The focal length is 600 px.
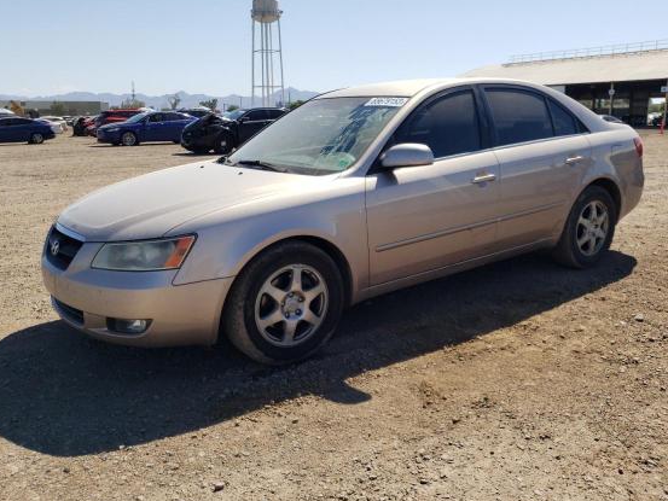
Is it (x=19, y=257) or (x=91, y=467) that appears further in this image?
(x=19, y=257)

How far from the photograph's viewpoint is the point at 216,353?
3.71 m

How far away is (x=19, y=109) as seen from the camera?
6637 cm

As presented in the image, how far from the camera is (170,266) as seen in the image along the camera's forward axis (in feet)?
10.2

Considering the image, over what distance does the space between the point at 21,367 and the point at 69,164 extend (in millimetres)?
13982

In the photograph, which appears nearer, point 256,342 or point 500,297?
point 256,342

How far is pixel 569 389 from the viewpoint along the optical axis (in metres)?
3.19

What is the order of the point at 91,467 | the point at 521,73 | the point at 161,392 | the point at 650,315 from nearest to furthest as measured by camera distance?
1. the point at 91,467
2. the point at 161,392
3. the point at 650,315
4. the point at 521,73

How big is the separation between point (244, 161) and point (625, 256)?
3.69m

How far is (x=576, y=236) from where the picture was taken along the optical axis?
5019mm

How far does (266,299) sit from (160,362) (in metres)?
0.79

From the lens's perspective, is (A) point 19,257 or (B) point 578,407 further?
(A) point 19,257

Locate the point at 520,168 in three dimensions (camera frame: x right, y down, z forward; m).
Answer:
(1.39, -0.61, 4.43)

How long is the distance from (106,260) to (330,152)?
1.57 m

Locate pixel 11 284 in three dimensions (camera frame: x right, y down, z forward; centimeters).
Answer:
(-275, 29, 512)

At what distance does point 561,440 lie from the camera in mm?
2741

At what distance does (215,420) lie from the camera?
297cm

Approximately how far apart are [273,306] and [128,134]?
23288mm

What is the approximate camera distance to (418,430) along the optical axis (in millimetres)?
2844

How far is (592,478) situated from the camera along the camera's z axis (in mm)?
2470

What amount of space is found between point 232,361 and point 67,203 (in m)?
6.92

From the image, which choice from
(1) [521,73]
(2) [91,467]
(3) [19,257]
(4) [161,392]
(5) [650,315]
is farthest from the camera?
(1) [521,73]

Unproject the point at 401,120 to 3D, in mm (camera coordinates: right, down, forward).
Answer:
(448, -863, 3926)
